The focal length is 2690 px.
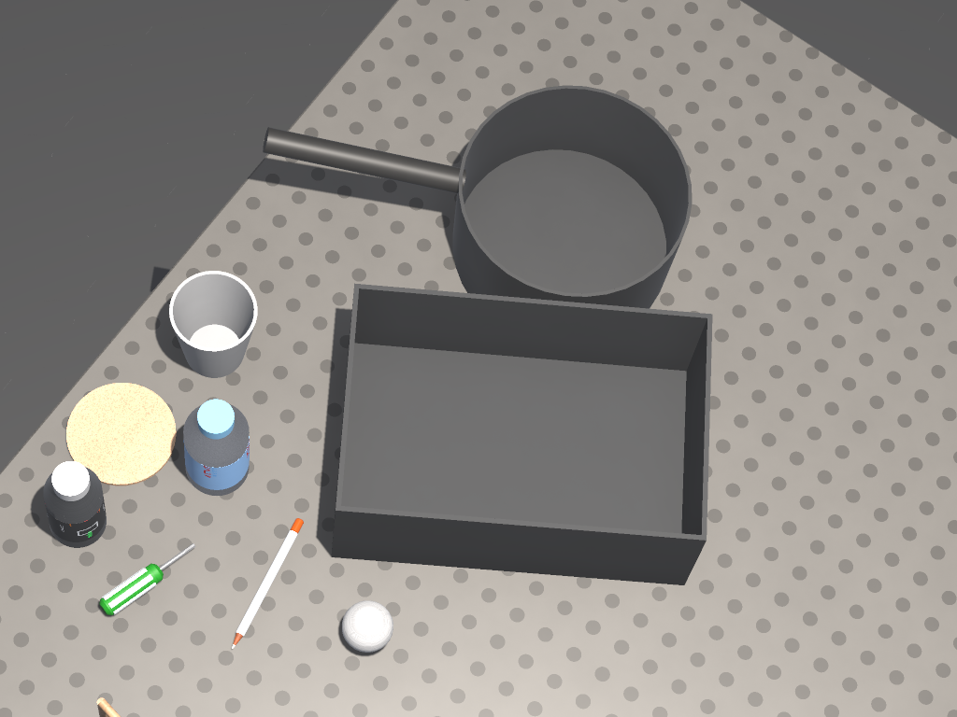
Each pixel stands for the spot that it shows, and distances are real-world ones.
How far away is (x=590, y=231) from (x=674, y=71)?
0.186m

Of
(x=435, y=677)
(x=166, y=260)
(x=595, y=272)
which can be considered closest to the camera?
(x=435, y=677)

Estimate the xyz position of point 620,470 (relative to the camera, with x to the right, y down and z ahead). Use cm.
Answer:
(12.2, 9.6, 231.7)

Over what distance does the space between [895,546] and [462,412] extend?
39.0 cm

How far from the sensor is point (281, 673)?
222.8cm

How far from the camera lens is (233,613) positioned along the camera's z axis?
224.4 centimetres

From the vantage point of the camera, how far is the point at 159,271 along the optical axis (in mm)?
3270

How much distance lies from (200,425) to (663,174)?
0.480 meters

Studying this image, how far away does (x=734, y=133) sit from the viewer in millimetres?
2454

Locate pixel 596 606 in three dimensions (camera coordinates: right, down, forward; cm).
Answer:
(10.0, 20.9, 227.1)

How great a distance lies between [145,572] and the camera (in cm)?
223.4

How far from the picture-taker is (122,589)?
2.226 metres

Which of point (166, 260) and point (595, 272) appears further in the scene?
point (166, 260)

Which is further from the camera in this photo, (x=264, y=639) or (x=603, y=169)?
(x=603, y=169)

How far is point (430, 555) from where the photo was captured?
225.1cm

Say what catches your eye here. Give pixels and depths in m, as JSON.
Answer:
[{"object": "pen", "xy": [267, 581], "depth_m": 2.249}, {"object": "bottle", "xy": [216, 448], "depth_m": 2.199}]

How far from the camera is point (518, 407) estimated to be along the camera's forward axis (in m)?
2.332

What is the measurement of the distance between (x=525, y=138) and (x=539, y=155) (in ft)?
0.113
